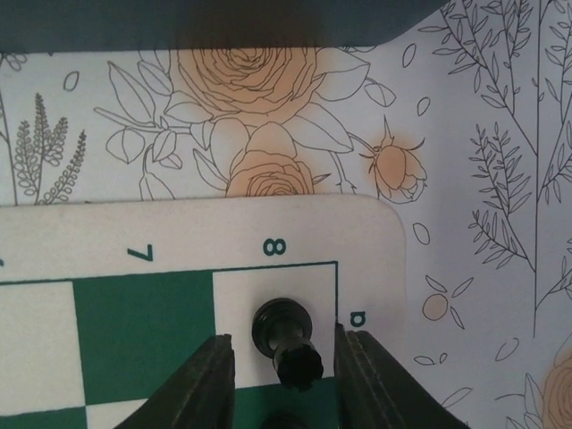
How far must the end effector travel sideways and vertically to aim directly at the board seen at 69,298?
left 6.0 cm, then up 0.8 cm

Along the approach direction, how far must the gripper still advance to reach the board?
around 1.0 cm

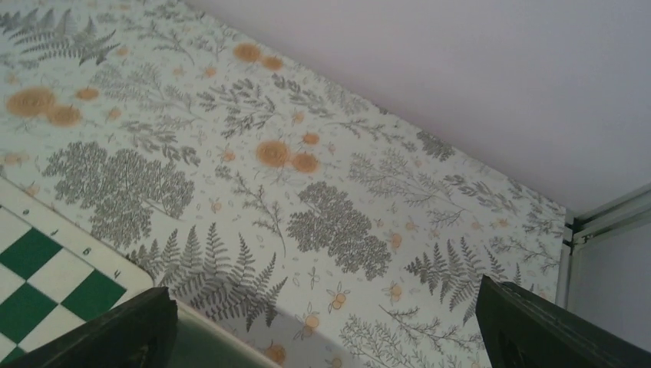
Along the approach direction, how far must the gripper still advance to reach the grey-and-orange floral table covering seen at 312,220?
around 24.5 cm

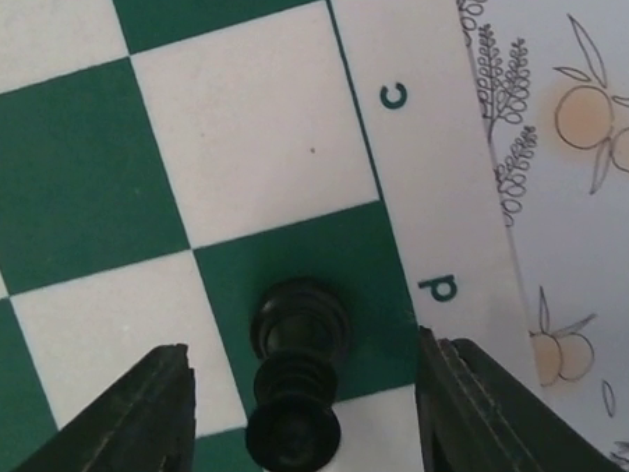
Along the approach direction, how far must the gripper still advance to reach the board seen at 96,98?
around 3.0 cm

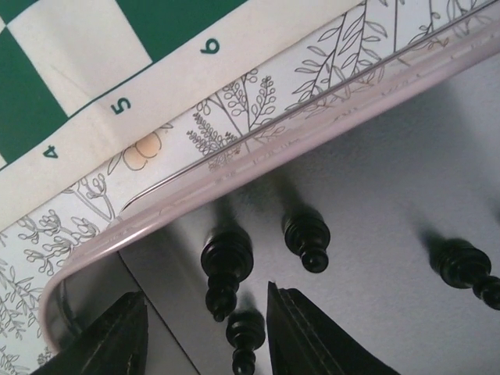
Along the approach direction, how far must the gripper still advance to reach the board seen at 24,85?
around 5.5 cm

